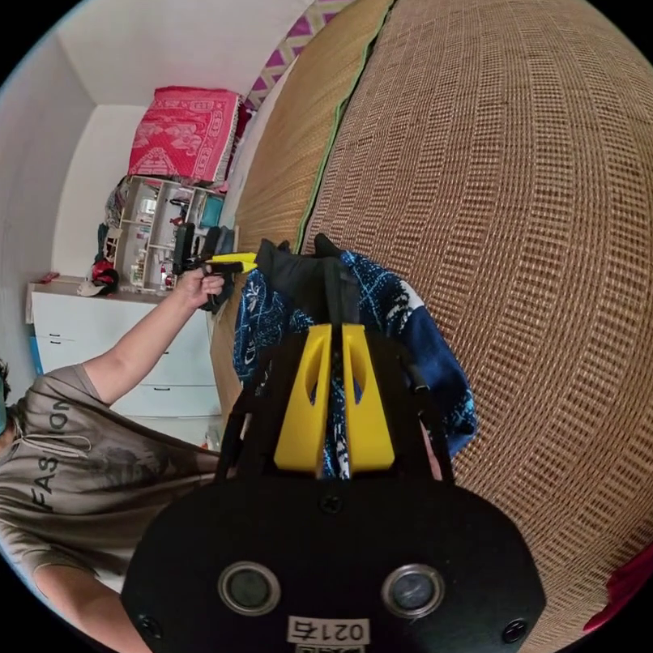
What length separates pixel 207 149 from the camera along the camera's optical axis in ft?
5.114

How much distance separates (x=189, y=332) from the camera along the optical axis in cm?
203.2

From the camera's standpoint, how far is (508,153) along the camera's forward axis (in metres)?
0.105

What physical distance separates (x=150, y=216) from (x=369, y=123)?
2.690m

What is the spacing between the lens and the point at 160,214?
192.4 cm

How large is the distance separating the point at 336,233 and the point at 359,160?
0.342 ft

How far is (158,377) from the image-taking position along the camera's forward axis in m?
1.975

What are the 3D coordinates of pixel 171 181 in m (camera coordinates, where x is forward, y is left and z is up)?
(1.735, 1.594, 1.454)

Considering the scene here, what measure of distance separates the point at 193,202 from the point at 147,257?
0.793 meters

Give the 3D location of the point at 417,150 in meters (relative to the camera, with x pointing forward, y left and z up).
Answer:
(0.176, -0.088, 0.175)

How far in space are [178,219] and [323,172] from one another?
8.170ft

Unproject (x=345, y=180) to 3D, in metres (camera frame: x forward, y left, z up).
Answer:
(0.269, -0.023, 0.196)

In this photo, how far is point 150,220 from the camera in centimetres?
187.9

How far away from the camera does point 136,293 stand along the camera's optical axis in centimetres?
198.4

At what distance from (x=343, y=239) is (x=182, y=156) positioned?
2340 millimetres

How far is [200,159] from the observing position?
1584 mm

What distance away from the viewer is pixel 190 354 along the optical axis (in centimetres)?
209.5
